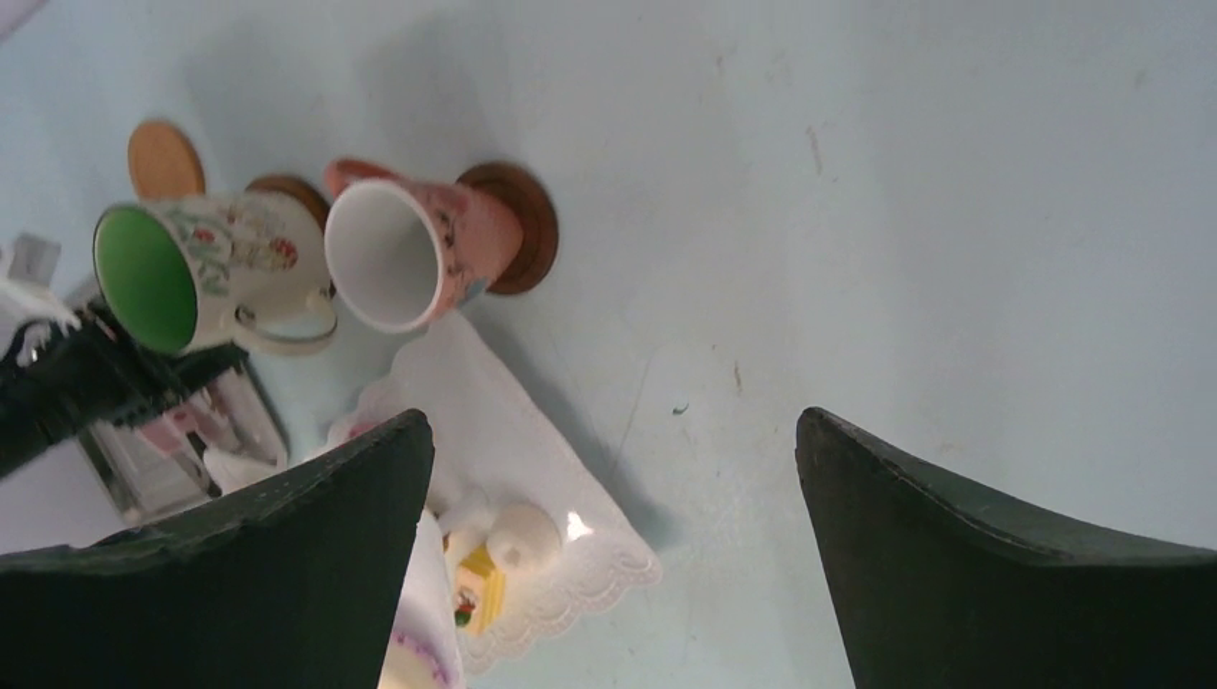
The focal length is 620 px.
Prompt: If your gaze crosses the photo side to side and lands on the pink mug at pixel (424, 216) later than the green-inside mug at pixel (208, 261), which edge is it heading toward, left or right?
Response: Right.

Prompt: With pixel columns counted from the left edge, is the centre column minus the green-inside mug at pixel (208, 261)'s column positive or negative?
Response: Positive.

